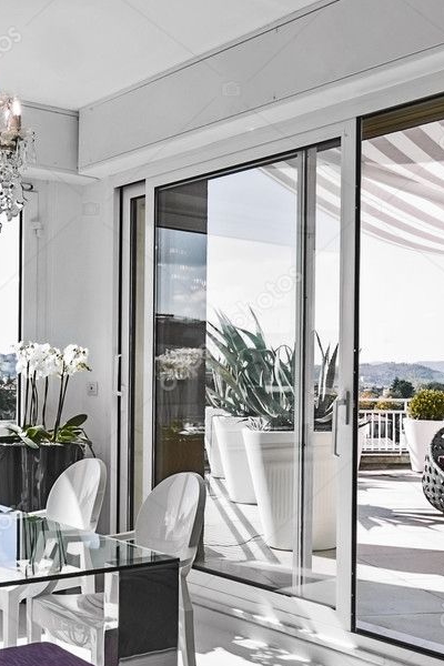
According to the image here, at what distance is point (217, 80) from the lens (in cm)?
430

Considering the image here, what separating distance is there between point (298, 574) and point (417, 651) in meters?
0.76

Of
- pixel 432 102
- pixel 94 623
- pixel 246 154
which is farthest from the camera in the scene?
pixel 246 154

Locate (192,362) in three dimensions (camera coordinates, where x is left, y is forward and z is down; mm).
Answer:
(163, 4795, 163)

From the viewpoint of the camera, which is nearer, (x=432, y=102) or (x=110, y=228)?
(x=432, y=102)

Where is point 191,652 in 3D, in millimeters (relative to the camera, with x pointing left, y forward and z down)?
(105, 2971, 1111)

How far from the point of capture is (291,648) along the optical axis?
12.8 feet

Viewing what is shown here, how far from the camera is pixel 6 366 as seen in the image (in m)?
5.30

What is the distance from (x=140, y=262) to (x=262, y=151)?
1.29m

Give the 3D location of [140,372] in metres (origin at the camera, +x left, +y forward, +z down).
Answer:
(0.50, 5.28, 0.24)

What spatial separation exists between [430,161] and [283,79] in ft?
2.50

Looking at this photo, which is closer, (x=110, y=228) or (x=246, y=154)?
(x=246, y=154)

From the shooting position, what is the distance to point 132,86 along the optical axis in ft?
15.7

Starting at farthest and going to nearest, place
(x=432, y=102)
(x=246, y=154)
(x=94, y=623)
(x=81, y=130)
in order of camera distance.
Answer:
(x=81, y=130)
(x=246, y=154)
(x=432, y=102)
(x=94, y=623)

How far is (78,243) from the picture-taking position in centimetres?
557

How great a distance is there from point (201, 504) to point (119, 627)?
68 centimetres

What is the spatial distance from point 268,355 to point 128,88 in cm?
170

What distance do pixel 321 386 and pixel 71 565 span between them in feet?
6.22

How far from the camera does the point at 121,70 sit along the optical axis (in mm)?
4562

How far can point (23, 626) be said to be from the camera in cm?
380

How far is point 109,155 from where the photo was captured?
4995 mm

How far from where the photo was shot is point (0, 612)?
4.30m

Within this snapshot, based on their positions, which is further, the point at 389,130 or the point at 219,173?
the point at 219,173
